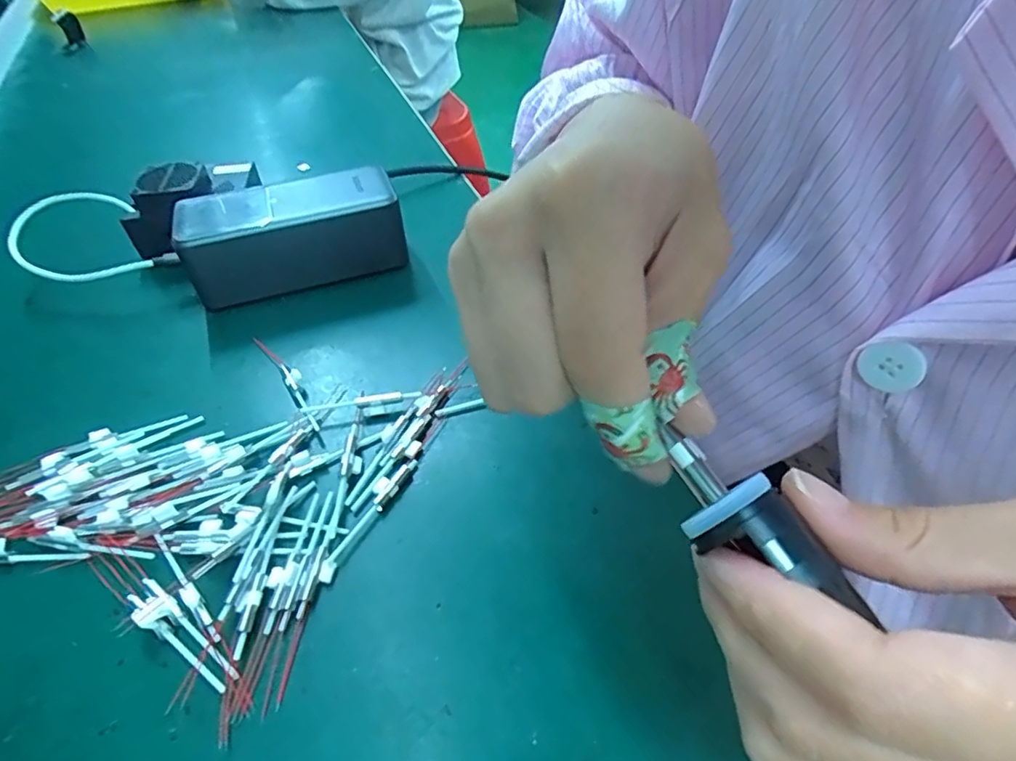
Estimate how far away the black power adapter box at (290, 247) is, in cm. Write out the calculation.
Edges: (179, 259), (401, 215)
Physical size ~ 14.4 cm
Size in the image = sqrt((401 - 179)**2 + (259 - 215)**2) = 226 px
Focal length ~ 580 px
Depth = focal length * physical size / size in the image = 580 * 14.4 / 226 = 37.0 cm
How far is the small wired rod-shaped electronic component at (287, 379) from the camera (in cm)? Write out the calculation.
Edges: (257, 338), (319, 433)
Physical size ~ 6.1 cm
Size in the image = sqrt((319 - 257)**2 + (433 - 338)**2) = 113 px
Depth = focal length * physical size / size in the image = 580 * 6.1 / 113 = 31.3 cm
